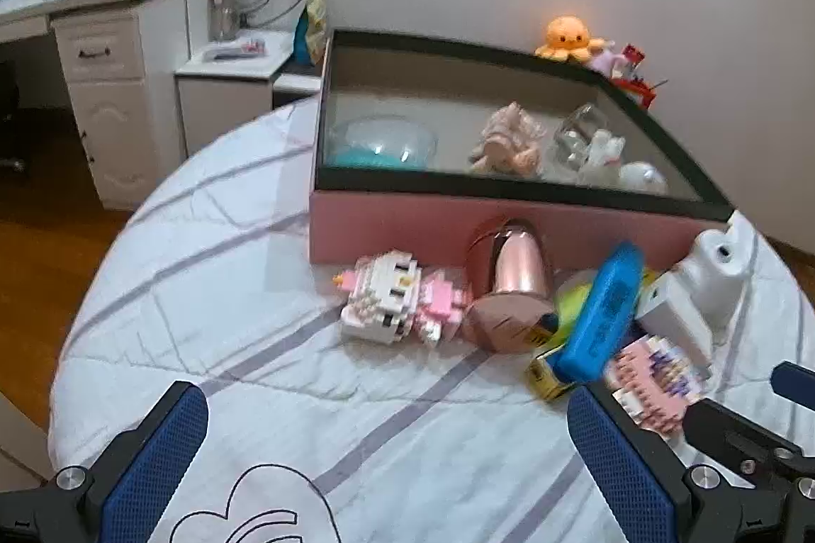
- the rose-gold cup at (x=509, y=315) aperture needed (inches): 1.5
- the rose-gold cup at (x=509, y=315) actual length (inches): 2.6
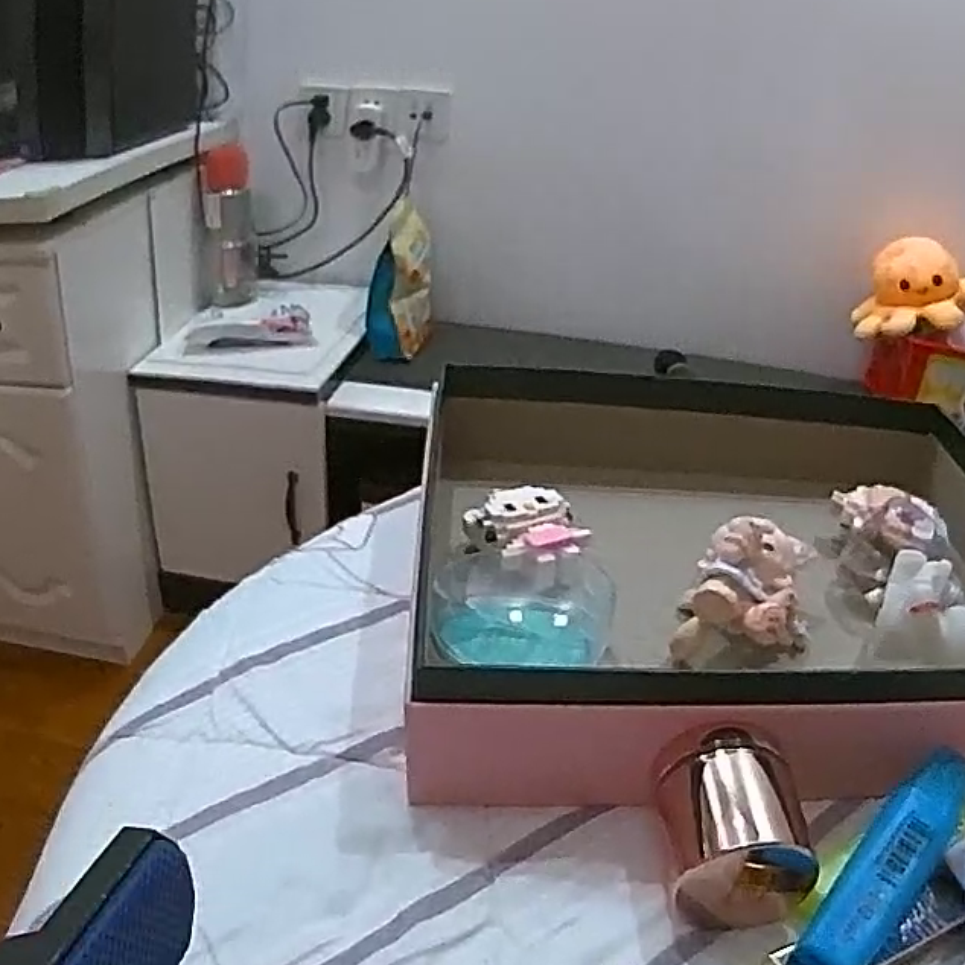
- the rose-gold cylinder at (x=742, y=851) aperture needed (inches): 1.6
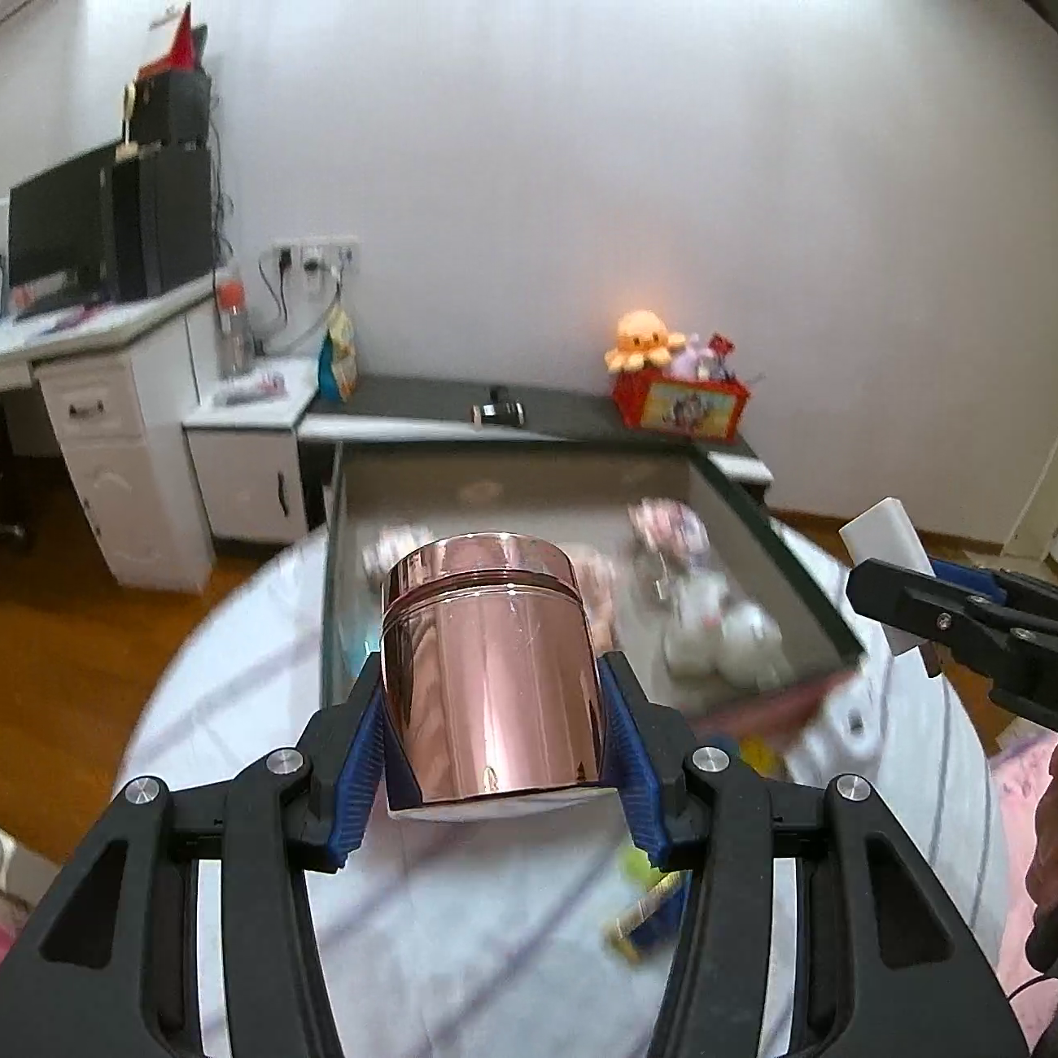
- the rose-gold canister at (x=487, y=659) aperture needed (inches): 1.6
